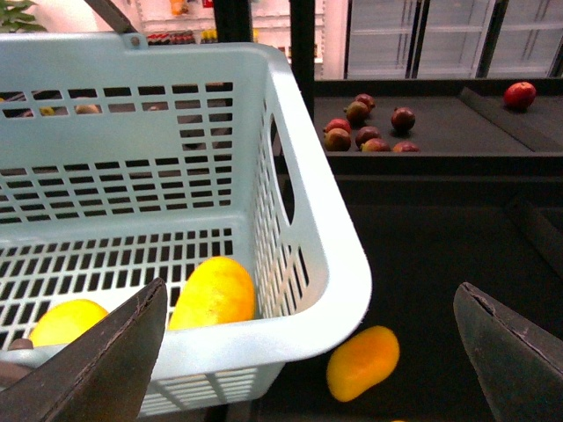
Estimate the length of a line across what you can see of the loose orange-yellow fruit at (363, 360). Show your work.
Real size ≈ 10.1 cm
Endpoints: (327, 385), (397, 339)
Size in the image = √((397 − 327)² + (385 − 339)²) = 84 px
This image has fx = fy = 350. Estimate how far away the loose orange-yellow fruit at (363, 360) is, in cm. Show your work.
Depth = focal length × real size ÷ size in the image = 350 × 10.1 ÷ 84 = 42.1 cm
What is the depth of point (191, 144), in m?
0.34
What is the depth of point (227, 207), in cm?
39.7
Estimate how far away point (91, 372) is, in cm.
6.7
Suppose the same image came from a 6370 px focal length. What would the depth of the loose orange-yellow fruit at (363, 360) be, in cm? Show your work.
Depth = focal length × real size ÷ size in the image = 6370 × 10.1 ÷ 84 = 765.9 cm
